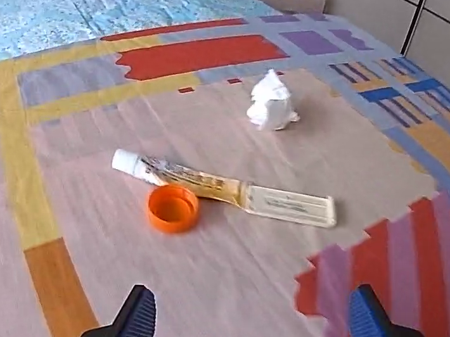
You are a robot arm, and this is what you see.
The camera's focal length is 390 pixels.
Q1. Of the crumpled white tissue at pixel <273, 102> or the orange cap at pixel <172, 208>, which would a right-moving sweep hit last?
A1. the crumpled white tissue

Q2. If you trim the photo inward from its right edge, which gets cut off first, the crumpled white tissue at pixel <273, 102> or the orange cap at pixel <172, 208>?
A2. the crumpled white tissue

